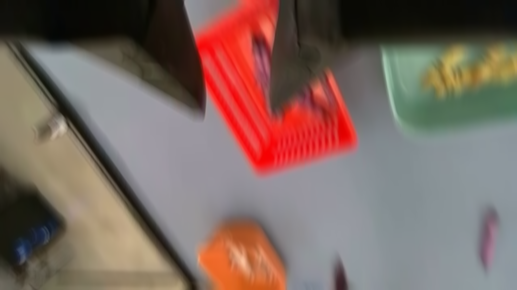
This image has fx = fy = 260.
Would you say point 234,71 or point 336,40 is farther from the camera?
point 234,71
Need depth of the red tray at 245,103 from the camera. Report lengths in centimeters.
approx. 29.8 cm
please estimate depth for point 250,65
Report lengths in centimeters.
approx. 29.0 cm
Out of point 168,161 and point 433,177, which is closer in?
point 433,177
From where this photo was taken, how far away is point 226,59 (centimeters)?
approx. 28.8 cm
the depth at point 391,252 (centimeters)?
approx. 36.8 cm
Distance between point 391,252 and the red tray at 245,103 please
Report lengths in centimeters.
approx. 29.2 cm
